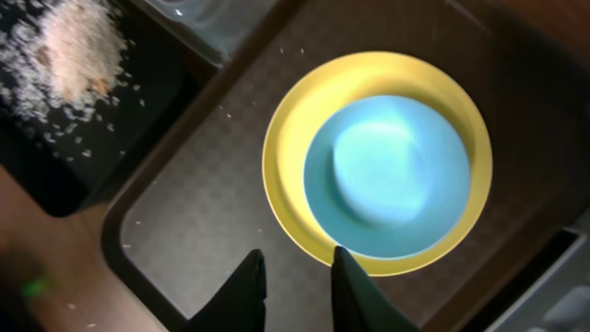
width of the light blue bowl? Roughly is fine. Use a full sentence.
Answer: From the image, the width of the light blue bowl is estimated at 13 cm.
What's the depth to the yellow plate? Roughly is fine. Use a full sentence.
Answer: The picture puts the yellow plate at a depth of 25 cm.
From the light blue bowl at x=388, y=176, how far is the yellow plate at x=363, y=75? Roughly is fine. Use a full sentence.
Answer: The light blue bowl at x=388, y=176 and the yellow plate at x=363, y=75 are 9 cm apart.
